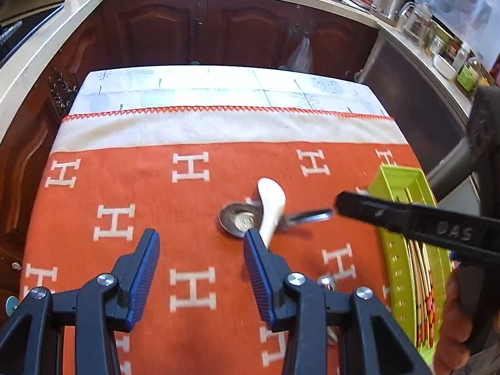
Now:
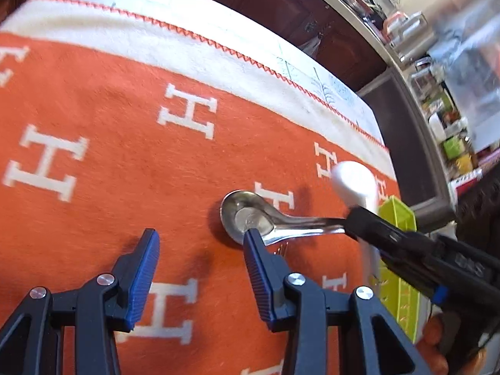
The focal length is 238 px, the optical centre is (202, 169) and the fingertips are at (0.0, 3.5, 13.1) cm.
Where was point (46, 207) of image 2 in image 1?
[121, 246]
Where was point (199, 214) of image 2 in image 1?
[209, 228]
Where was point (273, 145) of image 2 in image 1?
[257, 167]
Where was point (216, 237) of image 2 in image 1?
[223, 239]
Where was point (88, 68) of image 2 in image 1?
[121, 160]
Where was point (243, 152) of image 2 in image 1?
[233, 181]
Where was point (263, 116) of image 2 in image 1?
[245, 149]
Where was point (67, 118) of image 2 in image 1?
[118, 195]
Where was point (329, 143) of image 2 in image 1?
[314, 144]
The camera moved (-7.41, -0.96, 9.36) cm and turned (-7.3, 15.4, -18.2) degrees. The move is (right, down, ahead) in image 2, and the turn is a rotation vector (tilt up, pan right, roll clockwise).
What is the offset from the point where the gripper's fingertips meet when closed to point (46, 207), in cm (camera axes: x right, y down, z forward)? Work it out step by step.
Same point in image 1: (121, 246)
Lens distortion: noticeable, but triangulation still works here
With the camera's turn undone = (121, 246) rotated by (7.3, -15.4, 18.2) degrees = (26, 180)
Shift in y = 180 - 207 = -27 px
Pixels from centre = 180 - 169 = 11 px
Depth = (focal length * move down - pixels from centre * move ahead) / shift = (238 * (-0.96) - 11 * 9.36) / (-27) = (-228.48 - 102.96) / (-27) = -331.44 / (-27) = 12.3 cm
Right of the camera ≈ -9.7 cm
Down from the camera ≈ 2.3 cm
From the fingertips = (right, down, depth) - fingertips = (-9.7, 2.3, 12.3) - (0.0, 3.5, 13.1) = (-9.7, -1.2, -0.8) cm
Between the fingers? no
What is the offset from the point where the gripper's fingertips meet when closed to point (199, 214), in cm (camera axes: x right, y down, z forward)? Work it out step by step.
Same point in image 1: (209, 228)
Lens distortion: small
With the camera's turn undone = (209, 228) rotated by (7.3, -15.4, 18.2) degrees = (131, 188)
Shift in x = 131 - 199 = -68 px
Pixels from centre = 131 - 202 = -71 px
Depth = (focal length * move right - pixels from centre * move ahead) / shift = (238 * (-7.41) - (-71) * 9.36) / (-68) = (-1763.58 - (-664.56)) / (-68) = -1099.02 / (-68) = 16.2 cm
Right of the camera = (x - centre x) * depth / focal length = (199 - 202) * 16.2 / 238 = -0.2 cm
Down from the camera = (y - centre y) * depth / focal length = (214 - 169) * 16.2 / 238 = 3.1 cm
From the fingertips = (right, down, depth) - fingertips = (-0.2, 3.1, 16.2) - (0.0, 3.5, 13.1) = (-0.2, -0.4, 3.1) cm
Between the fingers? no
